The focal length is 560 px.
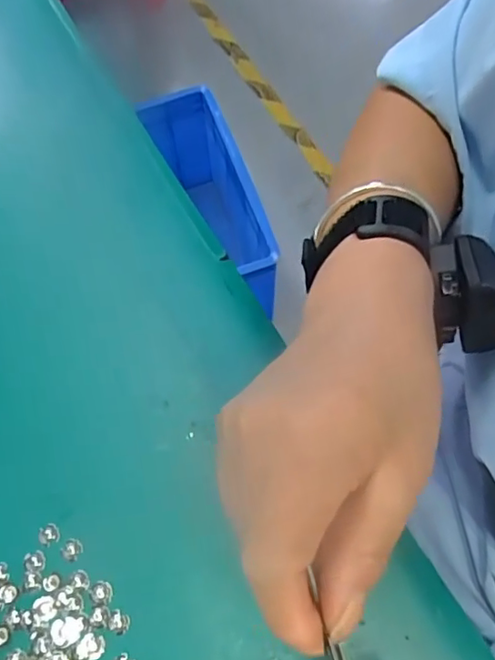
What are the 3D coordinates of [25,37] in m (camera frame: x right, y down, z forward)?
(-0.156, -0.201, 0.420)

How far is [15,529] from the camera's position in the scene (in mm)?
260

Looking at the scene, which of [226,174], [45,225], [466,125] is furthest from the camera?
[226,174]

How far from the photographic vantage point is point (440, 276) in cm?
25.6

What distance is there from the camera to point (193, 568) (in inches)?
9.72

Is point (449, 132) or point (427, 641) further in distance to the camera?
point (449, 132)

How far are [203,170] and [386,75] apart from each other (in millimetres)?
926

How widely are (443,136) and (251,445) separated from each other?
8.09 inches

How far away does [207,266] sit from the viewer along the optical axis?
1.050ft

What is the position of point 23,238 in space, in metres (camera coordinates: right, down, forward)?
(-0.136, -0.053, 0.347)

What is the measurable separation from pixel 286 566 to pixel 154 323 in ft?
0.619

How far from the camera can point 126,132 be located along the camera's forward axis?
15.06 inches

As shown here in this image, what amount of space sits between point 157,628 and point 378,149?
0.853ft

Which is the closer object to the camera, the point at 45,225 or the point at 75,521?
the point at 75,521

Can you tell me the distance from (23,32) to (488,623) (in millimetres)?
513

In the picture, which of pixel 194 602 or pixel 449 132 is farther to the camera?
pixel 449 132

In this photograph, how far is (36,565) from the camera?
250mm

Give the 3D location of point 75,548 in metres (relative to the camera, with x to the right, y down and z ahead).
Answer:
(-0.082, 0.105, 0.254)

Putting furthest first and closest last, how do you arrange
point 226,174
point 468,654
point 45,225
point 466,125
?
point 226,174 → point 45,225 → point 466,125 → point 468,654

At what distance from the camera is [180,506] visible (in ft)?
0.853

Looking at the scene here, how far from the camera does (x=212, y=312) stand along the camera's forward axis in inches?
12.23

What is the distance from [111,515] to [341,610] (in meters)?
0.135

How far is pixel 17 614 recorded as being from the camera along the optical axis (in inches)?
9.45
